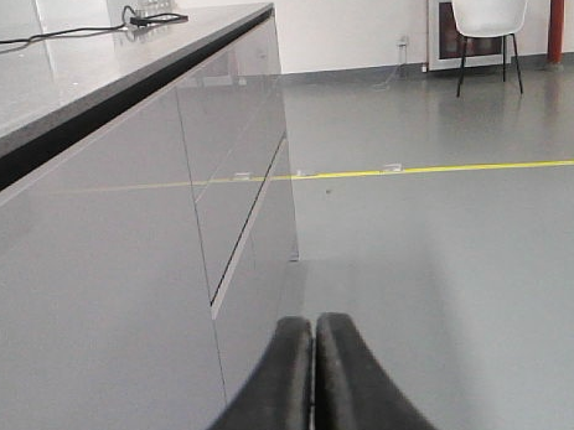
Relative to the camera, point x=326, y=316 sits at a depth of 4.8 in.
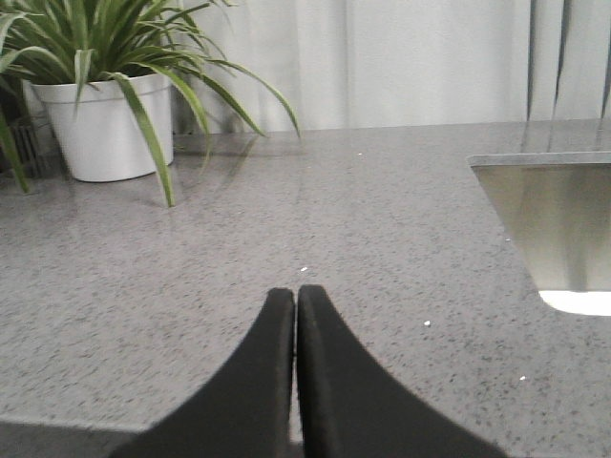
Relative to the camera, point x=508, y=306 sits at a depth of 12.3 in.
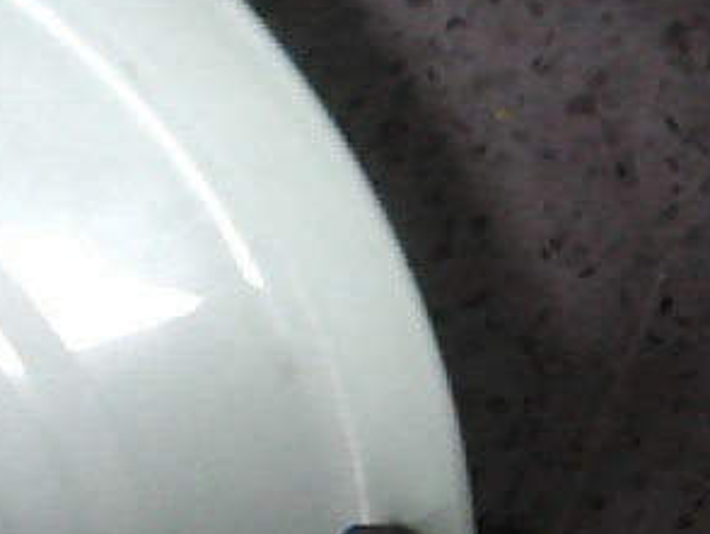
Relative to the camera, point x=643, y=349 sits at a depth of 5.3 in.
